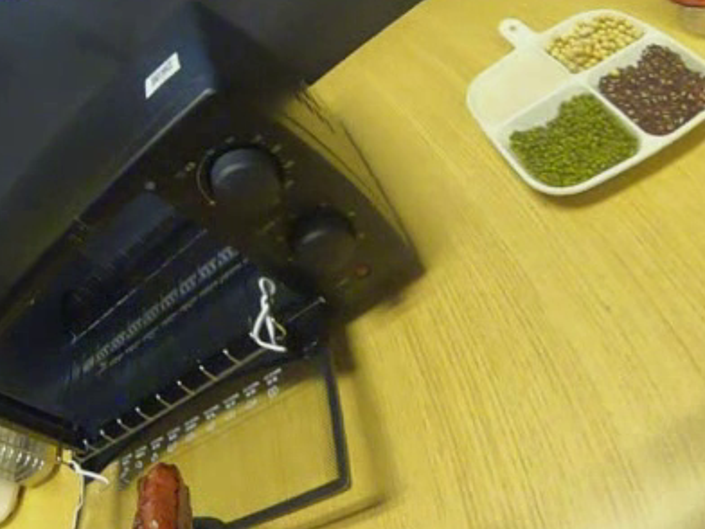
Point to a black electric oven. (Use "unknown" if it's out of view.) x=182, y=261
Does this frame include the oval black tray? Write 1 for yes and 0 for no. 0
